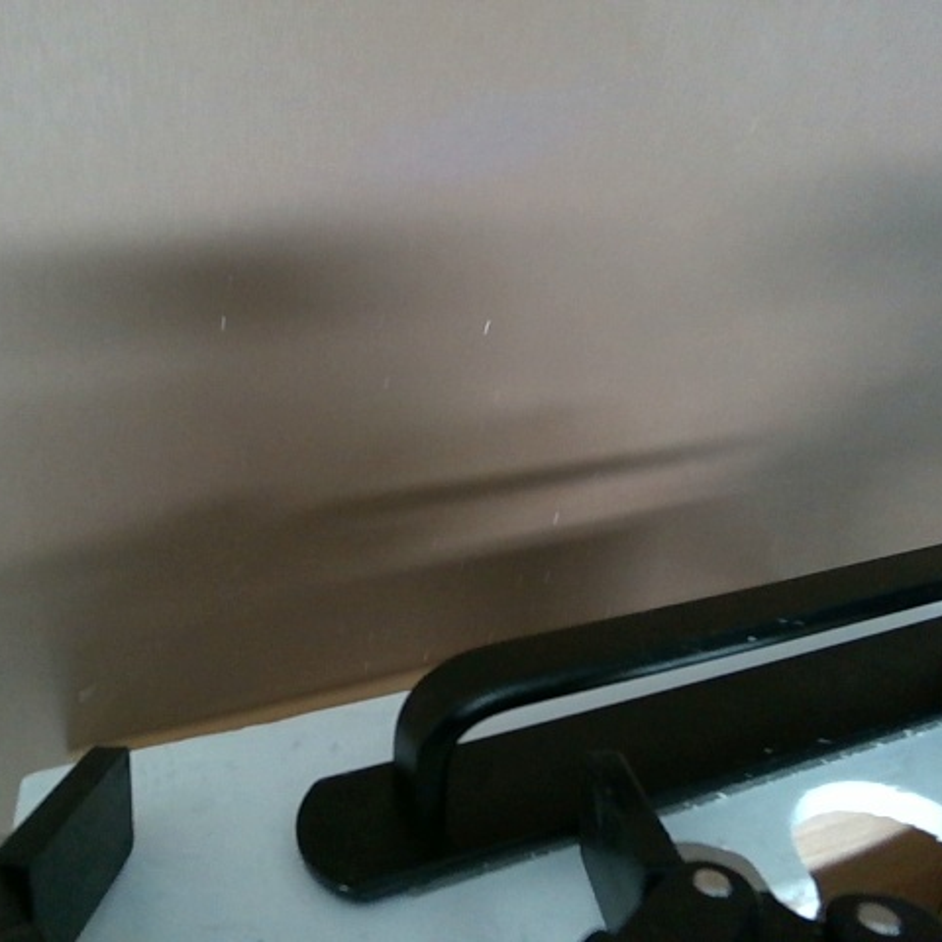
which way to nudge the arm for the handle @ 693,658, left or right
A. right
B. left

A.

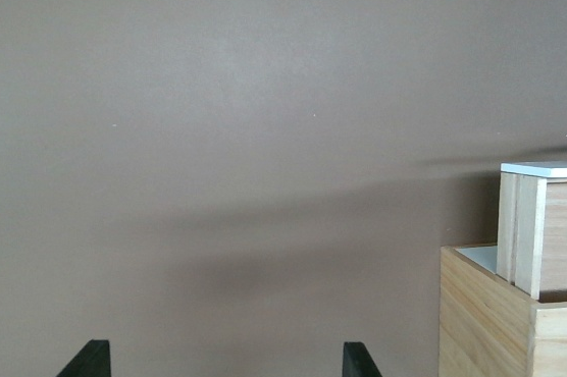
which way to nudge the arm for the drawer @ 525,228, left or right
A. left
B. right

B.

